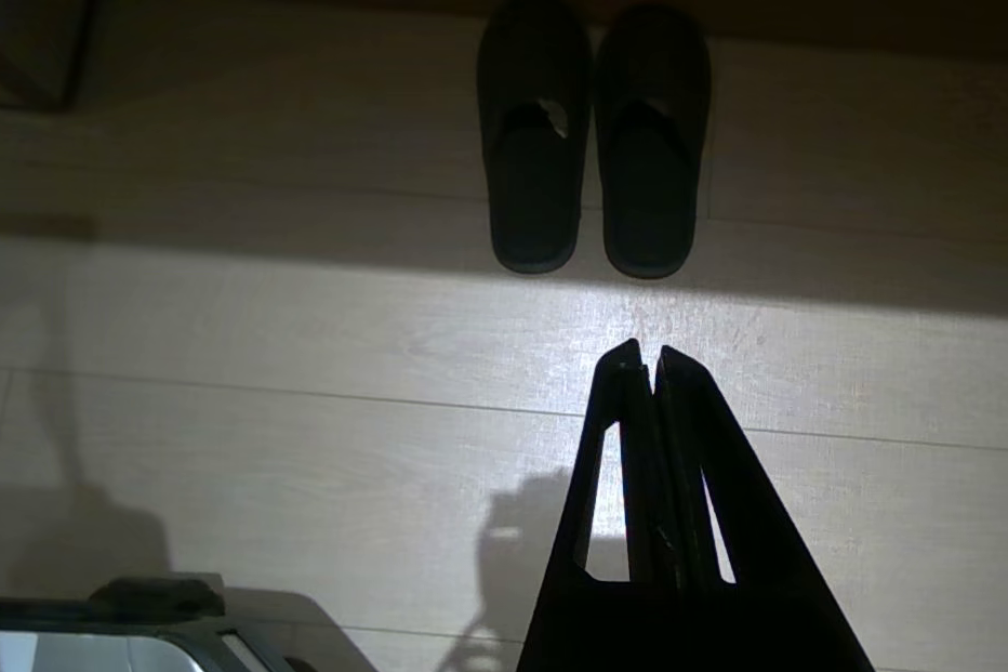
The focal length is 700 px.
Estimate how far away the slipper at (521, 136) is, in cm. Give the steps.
Physical size ≈ 9.6 cm
Edge pixels: (482, 136), (586, 136)
Apparent size = 586 - 482 = 104 px
Distance from the camera = focal length * physical size / apparent size = 700 * 9.6 / 104 = 64.6 cm
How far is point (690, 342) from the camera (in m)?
0.618
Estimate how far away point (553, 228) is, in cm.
63.2
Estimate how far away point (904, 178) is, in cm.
66.2
